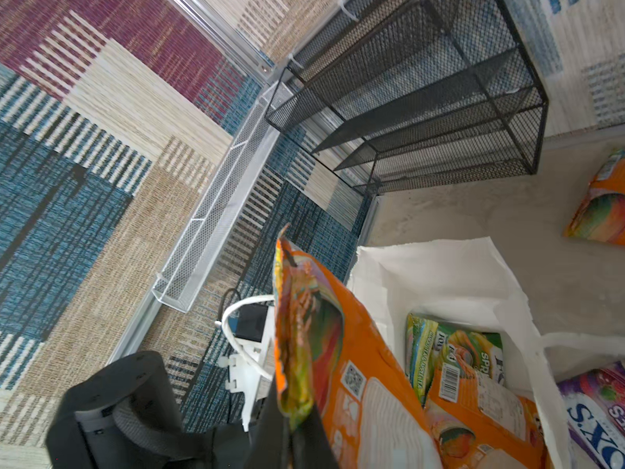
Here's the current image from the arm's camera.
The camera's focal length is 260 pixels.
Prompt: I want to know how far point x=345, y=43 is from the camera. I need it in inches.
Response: 17 inches.

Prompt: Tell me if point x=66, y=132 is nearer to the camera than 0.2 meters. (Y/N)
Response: N.

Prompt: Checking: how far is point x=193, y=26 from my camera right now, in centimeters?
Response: 51 centimeters.

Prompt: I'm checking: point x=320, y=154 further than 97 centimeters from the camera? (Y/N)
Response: N.

